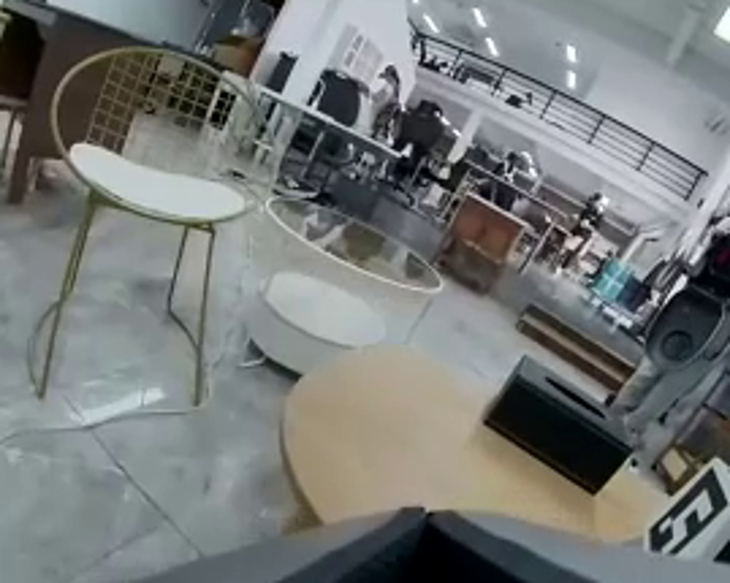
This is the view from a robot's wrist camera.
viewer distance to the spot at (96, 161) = 0.813 meters
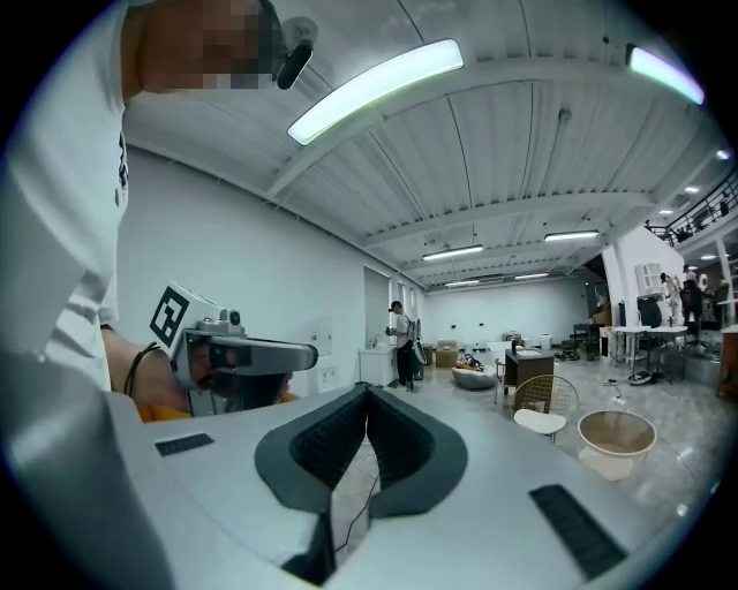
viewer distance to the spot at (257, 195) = 1.722 meters
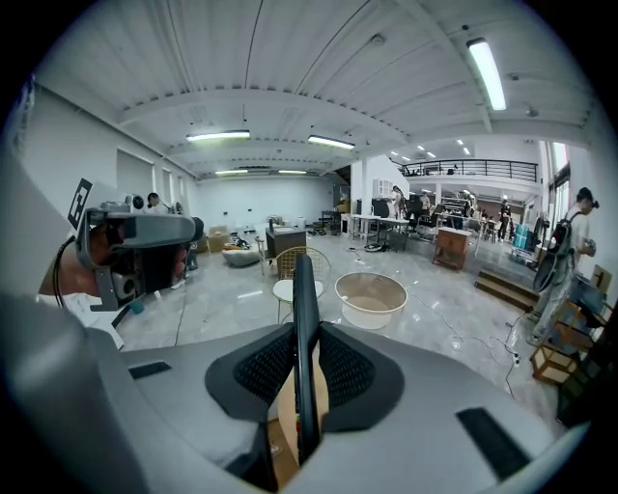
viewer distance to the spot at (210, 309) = 1.539 meters
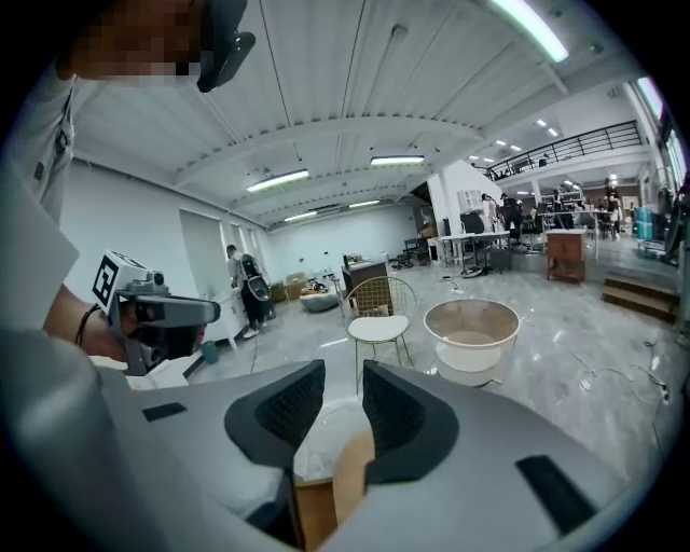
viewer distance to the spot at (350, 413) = 0.898 meters
